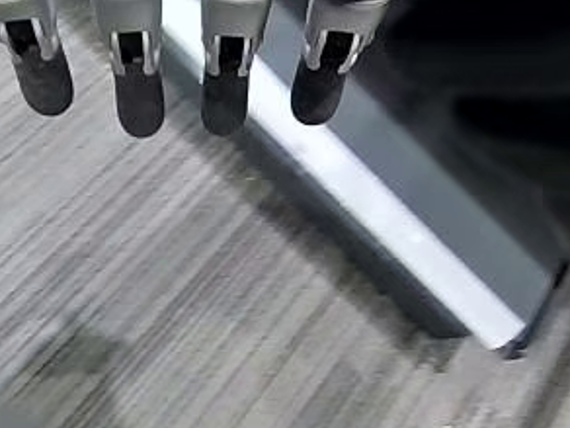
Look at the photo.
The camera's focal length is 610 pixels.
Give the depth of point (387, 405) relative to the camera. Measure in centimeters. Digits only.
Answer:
63.3
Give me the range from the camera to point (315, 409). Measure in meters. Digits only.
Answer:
0.602
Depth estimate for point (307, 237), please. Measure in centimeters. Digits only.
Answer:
63.5
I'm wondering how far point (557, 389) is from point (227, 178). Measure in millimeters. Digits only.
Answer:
424
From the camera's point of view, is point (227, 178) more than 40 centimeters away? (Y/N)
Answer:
Y
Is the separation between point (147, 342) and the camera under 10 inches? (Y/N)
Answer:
N
